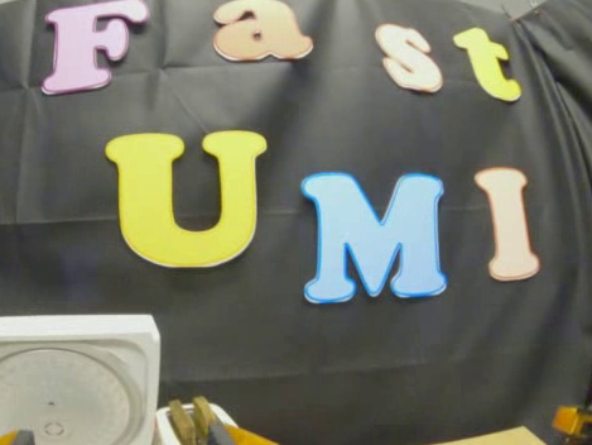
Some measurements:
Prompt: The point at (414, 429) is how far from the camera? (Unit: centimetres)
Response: 96.4

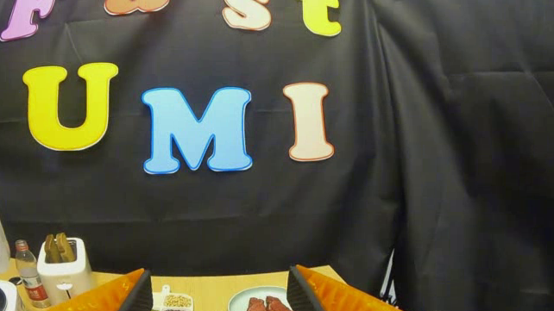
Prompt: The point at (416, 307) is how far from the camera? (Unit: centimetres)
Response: 78.6

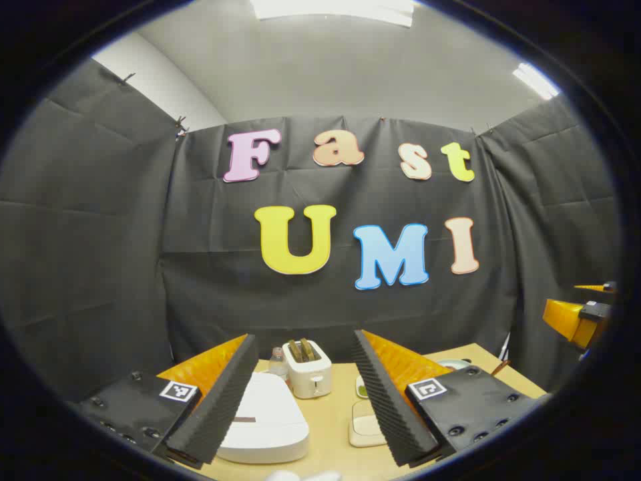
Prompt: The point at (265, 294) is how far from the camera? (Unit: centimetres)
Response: 94.0

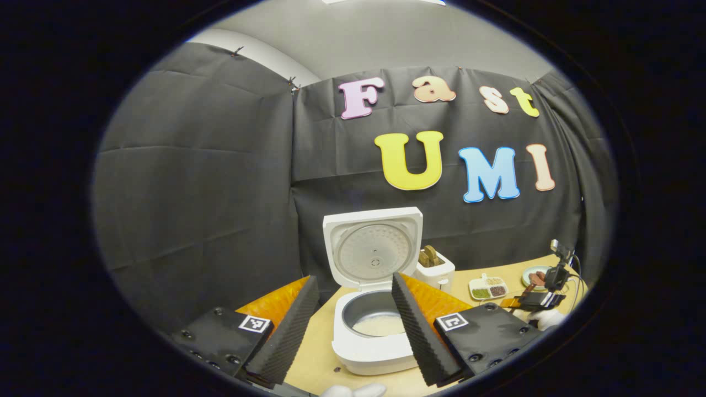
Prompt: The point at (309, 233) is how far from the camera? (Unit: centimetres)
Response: 106.1

